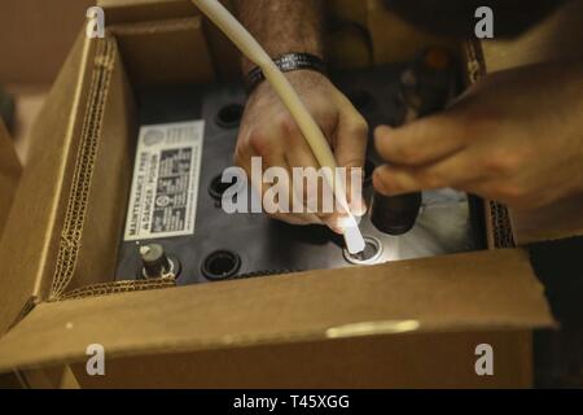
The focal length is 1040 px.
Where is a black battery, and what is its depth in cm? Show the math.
Pixel: (259, 231)
Edge pixels: (132, 192), (469, 208)
Span in the image = √((469 − 132)² + (208 − 192)²) = 337 px
True span ≈ 28.5 cm
Depth = focal length × true span ÷ span in the image = 1040 × 28.5 ÷ 337 = 88.0 cm
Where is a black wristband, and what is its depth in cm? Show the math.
Pixel: (286, 68)
Edge pixels: (245, 79), (320, 59)
Span in the image = √((320 − 245)² + (79 − 59)²) = 78 px
True span ≈ 6.6 cm
Depth = focal length × true span ÷ span in the image = 1040 × 6.6 ÷ 78 = 88.0 cm
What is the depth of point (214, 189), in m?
0.908
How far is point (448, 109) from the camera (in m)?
0.656
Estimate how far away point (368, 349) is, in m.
0.727
